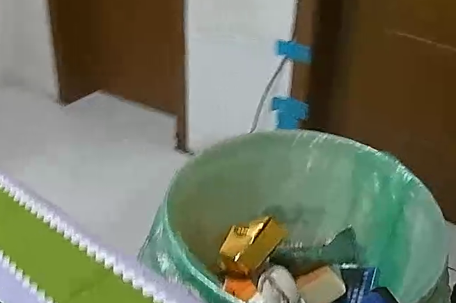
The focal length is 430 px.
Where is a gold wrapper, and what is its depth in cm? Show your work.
Location: (248, 247)
Endpoints: (226, 271), (271, 217)
Span in pixels = √((271 − 226)² + (271 − 217)²) = 70 px
Actual span ≈ 6.5 cm
Depth = focal length × actual span ÷ span in pixels = 430 × 6.5 ÷ 70 = 39.9 cm
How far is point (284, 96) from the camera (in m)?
1.392
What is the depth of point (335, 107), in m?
1.530
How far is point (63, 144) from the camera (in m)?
1.915
